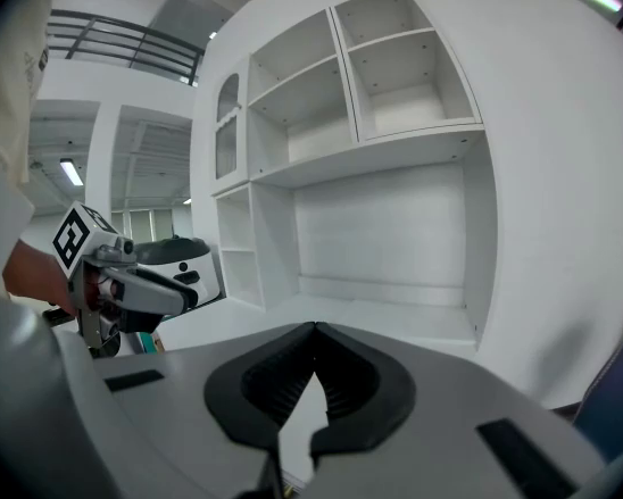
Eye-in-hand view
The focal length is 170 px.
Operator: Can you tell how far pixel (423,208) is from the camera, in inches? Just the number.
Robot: 20.3
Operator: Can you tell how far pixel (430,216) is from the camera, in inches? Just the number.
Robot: 20.0
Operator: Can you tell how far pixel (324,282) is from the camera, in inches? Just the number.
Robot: 30.3
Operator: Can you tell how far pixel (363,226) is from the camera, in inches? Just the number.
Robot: 25.5
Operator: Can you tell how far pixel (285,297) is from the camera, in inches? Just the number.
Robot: 30.6
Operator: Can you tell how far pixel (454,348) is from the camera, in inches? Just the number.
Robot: 12.8
